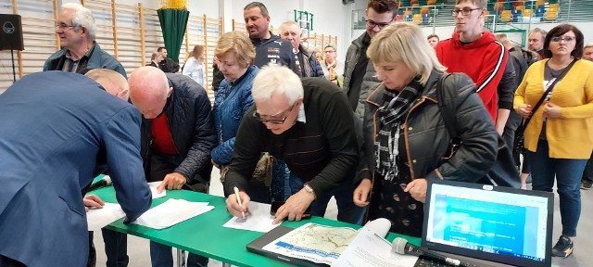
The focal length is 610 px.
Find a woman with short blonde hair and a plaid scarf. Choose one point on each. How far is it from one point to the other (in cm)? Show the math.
Woman with short blonde hair: at (416, 130), depth ≈ 222.2 cm
Plaid scarf: at (392, 127), depth ≈ 229.6 cm
Offset in the image plane ≈ 7.7 cm
Depth offset = 229.6 − 222.2 = 7.4 cm
Total distance = √(offset in the image plane² + depth offset²) = √(7.7² + 7.4²) = 10.7 cm
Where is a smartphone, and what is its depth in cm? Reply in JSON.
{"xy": [280, 203], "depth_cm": 242.4}
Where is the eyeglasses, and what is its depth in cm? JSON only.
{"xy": [274, 120], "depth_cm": 236.6}
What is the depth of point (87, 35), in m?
3.52
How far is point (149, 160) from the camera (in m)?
2.97
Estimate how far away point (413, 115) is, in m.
2.23
